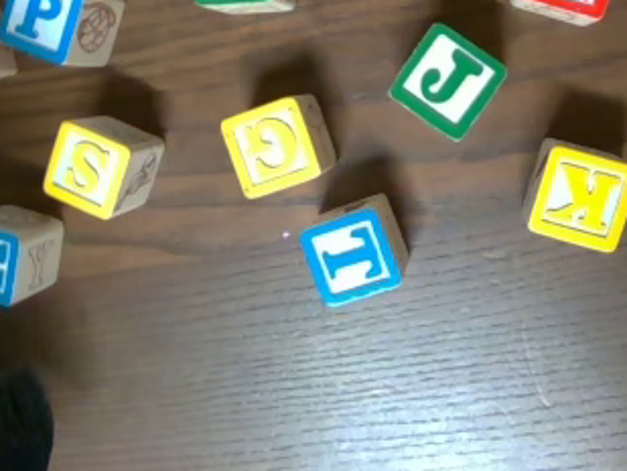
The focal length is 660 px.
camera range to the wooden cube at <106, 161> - 0.25 metres
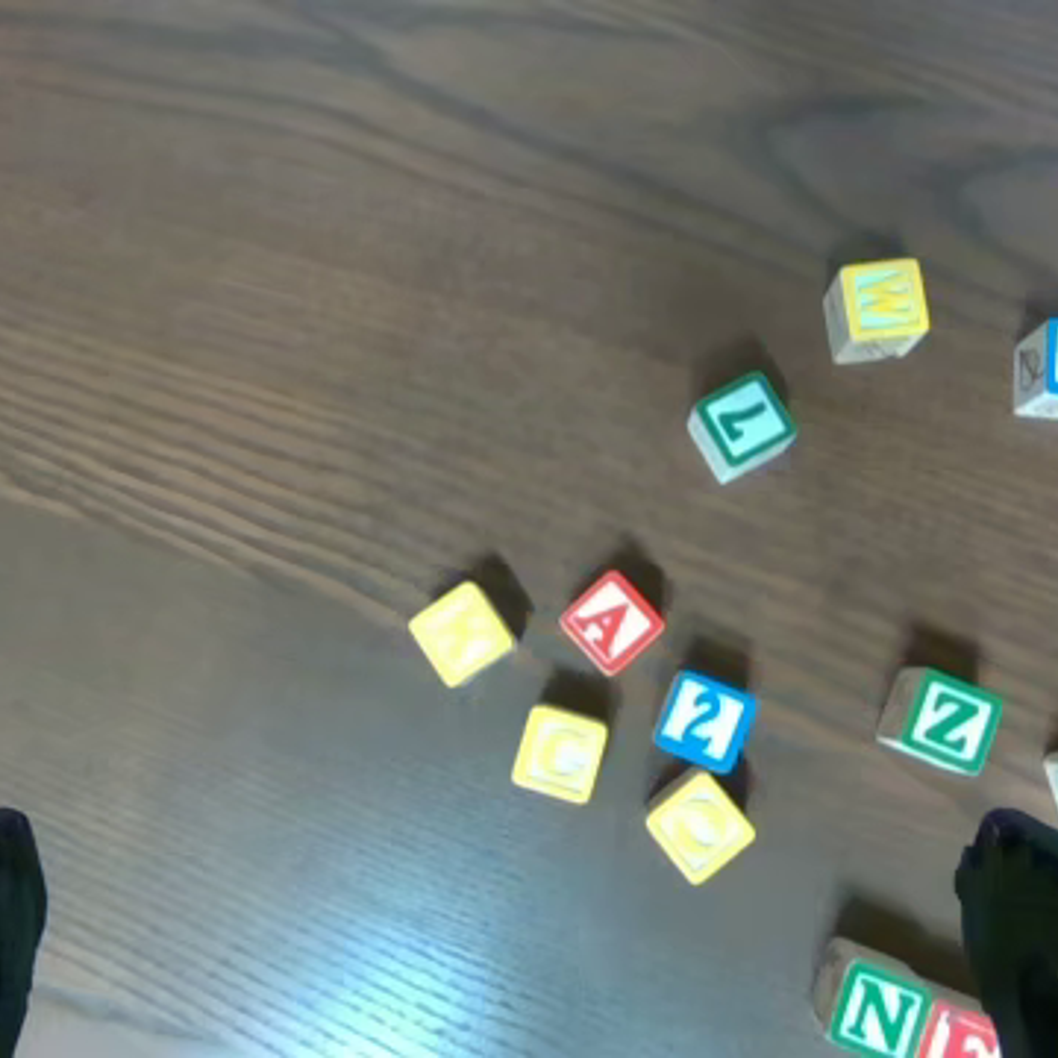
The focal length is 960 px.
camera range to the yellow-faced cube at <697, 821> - 0.35 metres
